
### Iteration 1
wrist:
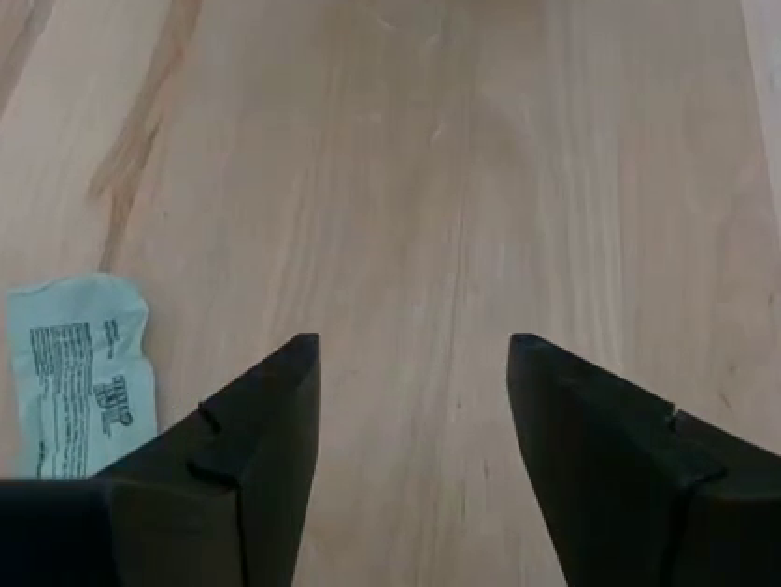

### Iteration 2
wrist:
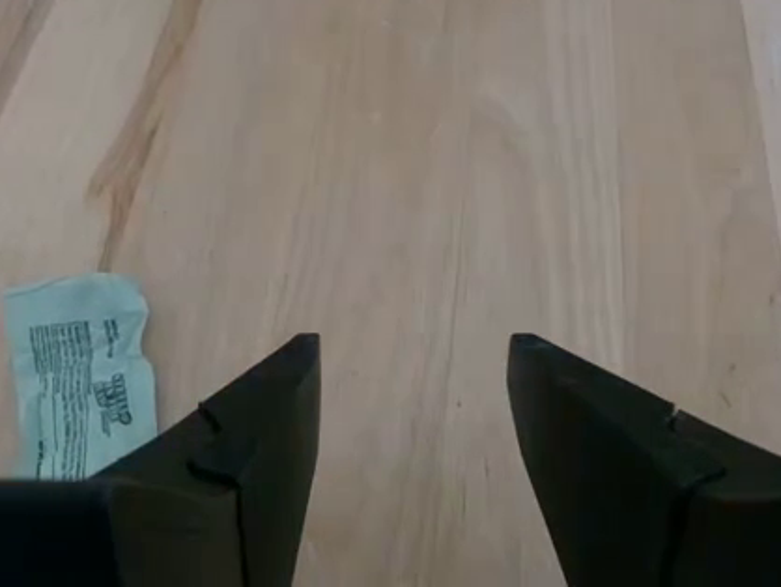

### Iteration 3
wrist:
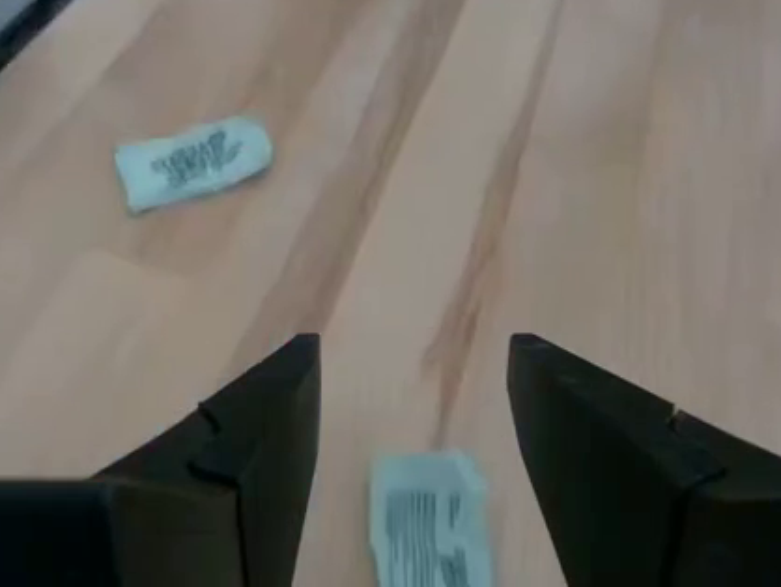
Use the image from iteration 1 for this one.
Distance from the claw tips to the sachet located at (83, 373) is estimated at 3 inches.
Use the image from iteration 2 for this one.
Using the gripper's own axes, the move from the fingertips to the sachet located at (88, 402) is 3 inches to the left, 1 inch down and 1 inch forward.
